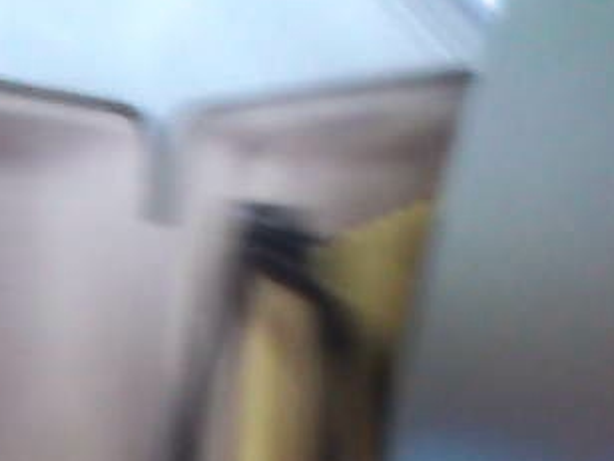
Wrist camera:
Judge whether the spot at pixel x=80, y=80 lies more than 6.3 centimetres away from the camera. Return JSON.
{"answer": true}

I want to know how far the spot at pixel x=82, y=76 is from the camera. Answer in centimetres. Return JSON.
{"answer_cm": 14.9}

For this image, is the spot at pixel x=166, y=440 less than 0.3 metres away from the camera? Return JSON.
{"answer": true}

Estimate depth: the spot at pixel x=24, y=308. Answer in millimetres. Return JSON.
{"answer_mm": 148}

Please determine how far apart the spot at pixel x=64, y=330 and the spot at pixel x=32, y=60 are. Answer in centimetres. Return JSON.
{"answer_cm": 4.4}

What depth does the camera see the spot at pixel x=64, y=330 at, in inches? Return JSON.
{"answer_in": 5.9}

